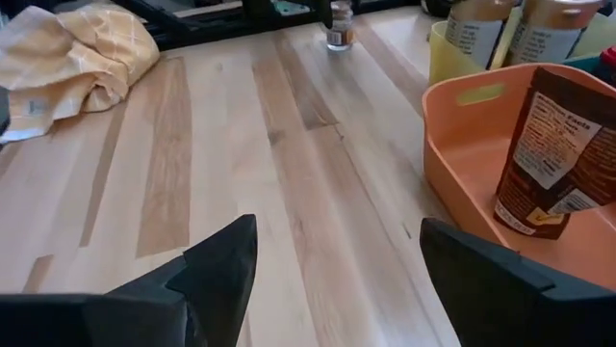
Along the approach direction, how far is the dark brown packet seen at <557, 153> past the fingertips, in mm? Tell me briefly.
97 millimetres along the approach axis.

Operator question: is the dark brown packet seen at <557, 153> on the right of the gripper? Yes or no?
yes

